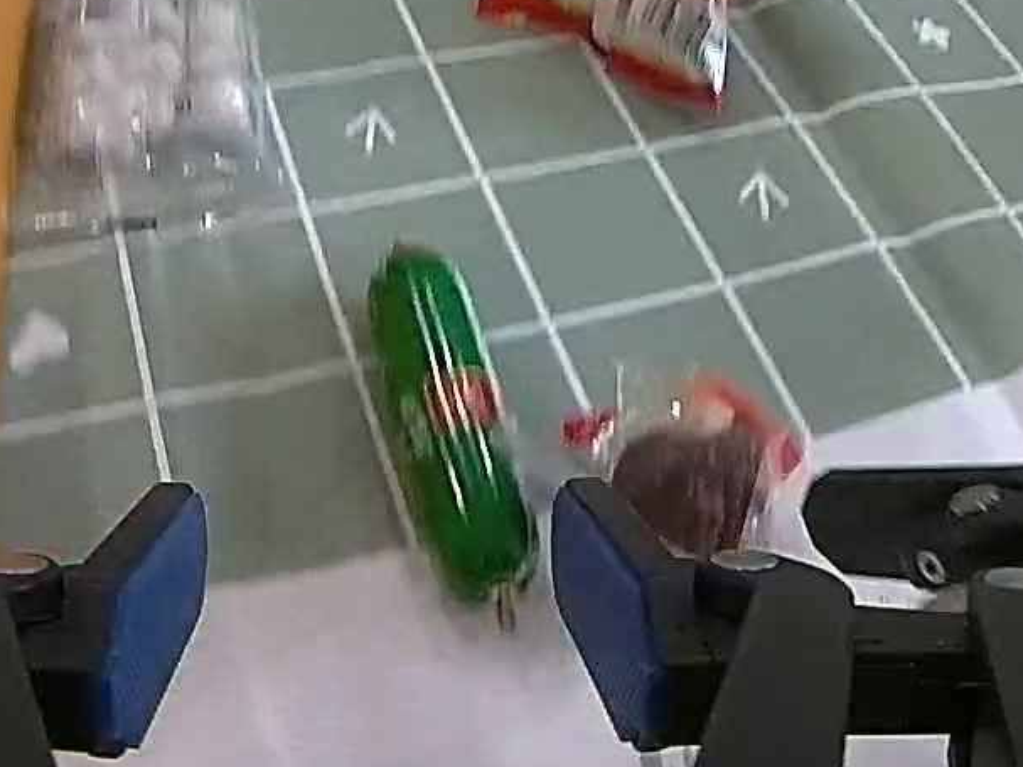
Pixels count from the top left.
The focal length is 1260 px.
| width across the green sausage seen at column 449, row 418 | 2.4 centimeters |
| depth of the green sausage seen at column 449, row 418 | 24.8 centimeters |
